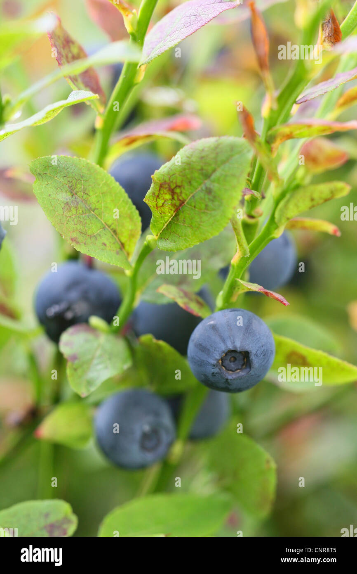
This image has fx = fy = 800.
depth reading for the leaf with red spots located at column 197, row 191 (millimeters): 69
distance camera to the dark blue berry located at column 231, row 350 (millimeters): 73
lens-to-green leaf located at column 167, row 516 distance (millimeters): 87
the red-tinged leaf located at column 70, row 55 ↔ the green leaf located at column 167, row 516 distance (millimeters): 49
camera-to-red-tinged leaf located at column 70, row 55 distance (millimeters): 77
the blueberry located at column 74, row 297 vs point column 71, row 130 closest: blueberry located at column 74, row 297
